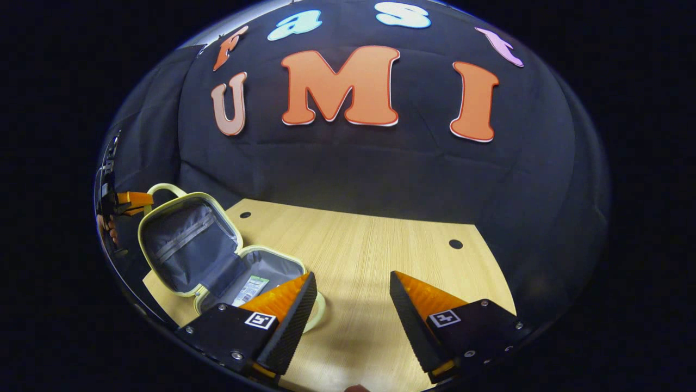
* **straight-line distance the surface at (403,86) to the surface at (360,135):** 0.216 meters
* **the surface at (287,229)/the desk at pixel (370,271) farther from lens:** the surface at (287,229)
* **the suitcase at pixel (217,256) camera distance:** 0.376 meters
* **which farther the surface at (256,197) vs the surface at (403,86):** the surface at (256,197)
